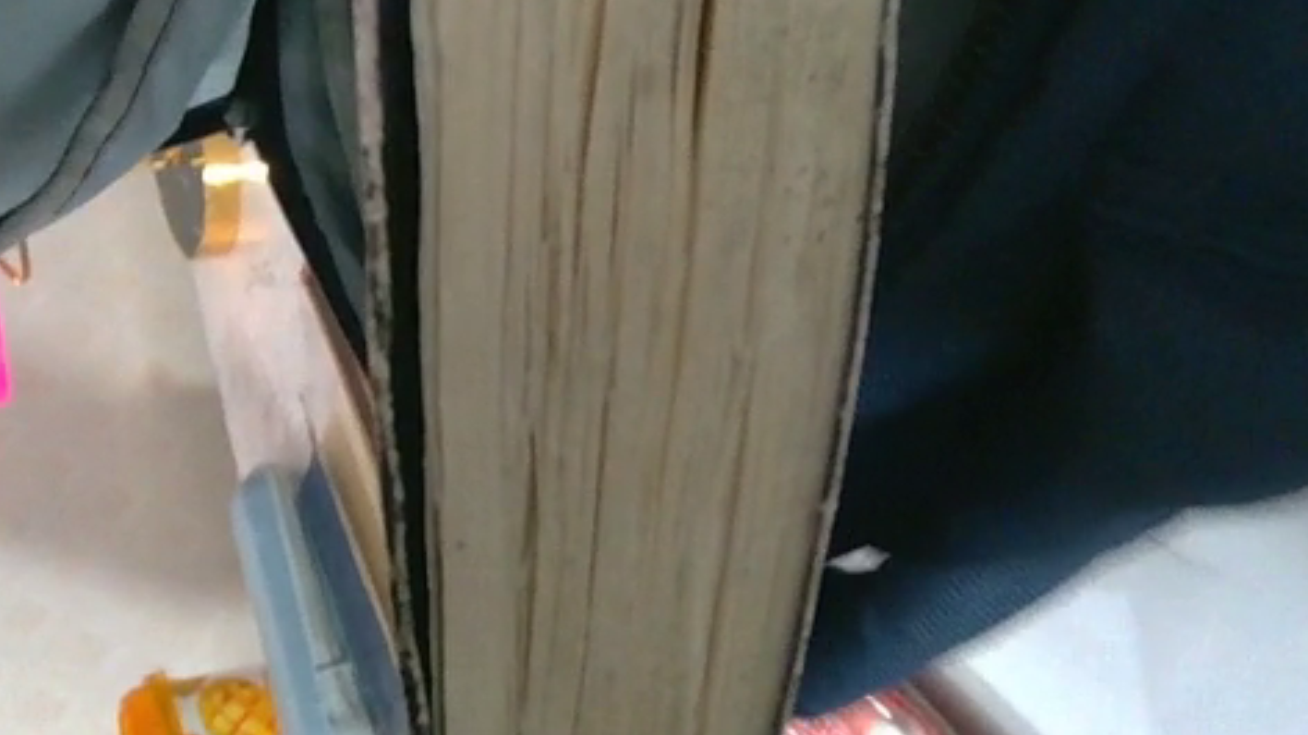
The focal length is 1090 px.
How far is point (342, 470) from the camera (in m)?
0.548
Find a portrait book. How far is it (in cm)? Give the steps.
Location: (638, 264)
Edges: (372, 374), (854, 374)
Apparent size = 854 - 372 = 482 px
True size ≈ 2.3 cm
Distance = focal length * true size / apparent size = 1090 * 2.3 / 482 = 5.2 cm
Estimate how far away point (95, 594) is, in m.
0.789
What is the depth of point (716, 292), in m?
0.051
